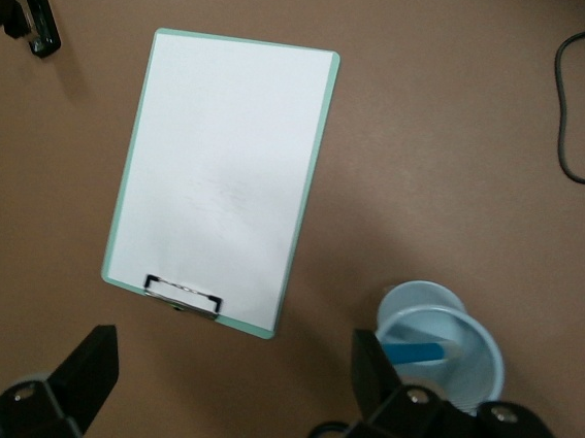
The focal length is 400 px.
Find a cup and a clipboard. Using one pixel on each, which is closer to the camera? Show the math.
Cup: pixel (474, 380), depth ≈ 30.4 cm
Clipboard: pixel (233, 108), depth ≈ 43.9 cm
Comparison: 30.4 < 43.9
Answer: cup
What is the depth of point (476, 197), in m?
0.371
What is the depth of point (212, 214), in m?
0.442
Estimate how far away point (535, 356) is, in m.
0.353
